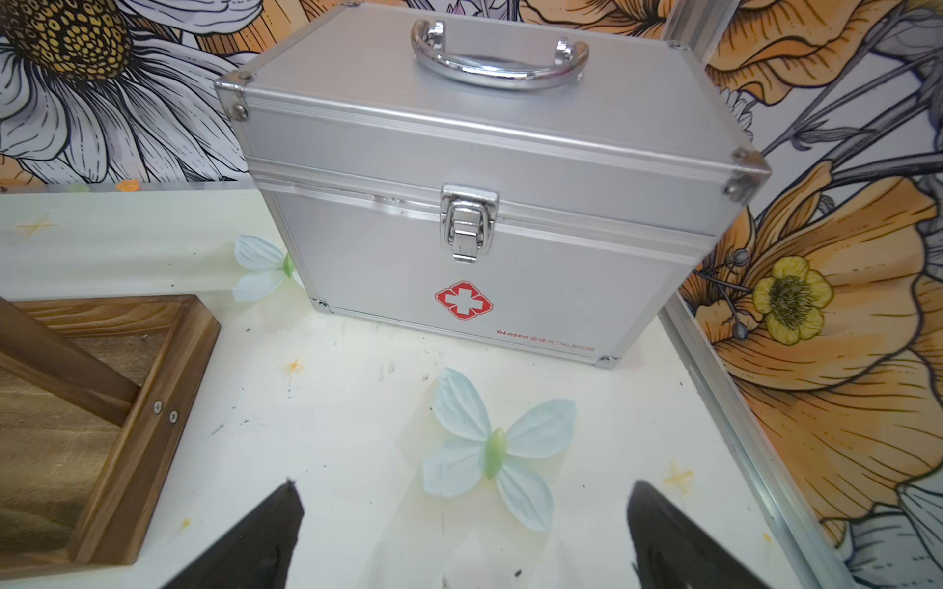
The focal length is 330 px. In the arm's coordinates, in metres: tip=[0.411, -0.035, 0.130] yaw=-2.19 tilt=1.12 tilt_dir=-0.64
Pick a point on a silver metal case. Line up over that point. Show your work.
Silver metal case: at (485, 204)
Spot straight below the gripper: (454, 538)
Error right in the image ≈ 0.010 m
Error up in the image ≈ 0.127 m
Image right, in the arm's axes = (cos(yaw), sin(yaw)) = (cos(-2.19), sin(-2.19)) = (-0.580, -0.814)
Image up, in the arm's axes = (-sin(yaw), cos(yaw)) = (0.814, -0.580)
Move = error right · image right + error up · image up = 0.010 · (-0.580, -0.814) + 0.127 · (0.814, -0.580) = (0.098, -0.082) m
New position = tip + move = (0.411, -0.035) + (0.098, -0.082) = (0.509, -0.117) m
Length of the move = √(0.098² + (-0.082)²) = 0.128 m
Lined up before the move (within 0.02 m)? 0.128 ≥ 0.02, so no
